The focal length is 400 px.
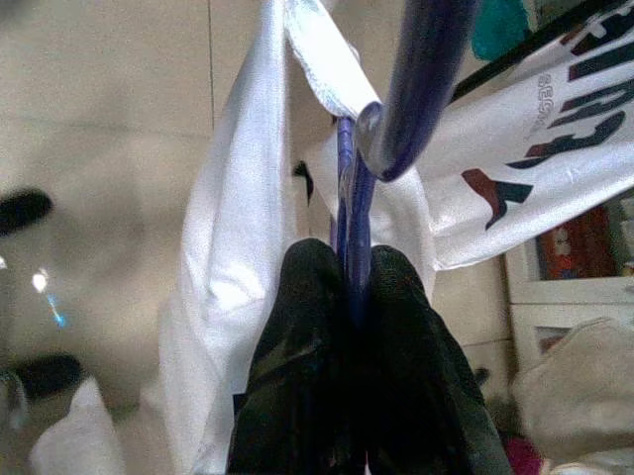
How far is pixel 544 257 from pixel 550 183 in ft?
2.976

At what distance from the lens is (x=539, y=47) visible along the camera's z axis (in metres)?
0.506

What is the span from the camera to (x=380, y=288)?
2.91 inches

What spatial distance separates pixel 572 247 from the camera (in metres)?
1.053

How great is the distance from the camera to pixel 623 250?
0.924 meters

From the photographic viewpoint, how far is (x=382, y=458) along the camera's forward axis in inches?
2.41

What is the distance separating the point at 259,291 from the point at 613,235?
1.108 m

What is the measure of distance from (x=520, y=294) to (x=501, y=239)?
0.849m

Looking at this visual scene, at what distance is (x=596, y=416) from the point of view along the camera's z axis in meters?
0.564

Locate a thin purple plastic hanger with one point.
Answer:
(349,209)

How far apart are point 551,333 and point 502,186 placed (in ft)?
2.771

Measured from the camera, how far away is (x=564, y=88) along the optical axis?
47.1 centimetres

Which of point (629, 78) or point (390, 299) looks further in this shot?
point (629, 78)

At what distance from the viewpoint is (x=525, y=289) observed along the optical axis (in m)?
1.076

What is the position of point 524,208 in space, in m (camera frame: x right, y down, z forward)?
(0.182, -0.020, 0.347)

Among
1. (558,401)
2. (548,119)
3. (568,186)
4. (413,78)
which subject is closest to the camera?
(413,78)

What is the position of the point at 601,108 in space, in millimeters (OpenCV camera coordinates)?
(287, -123, 400)
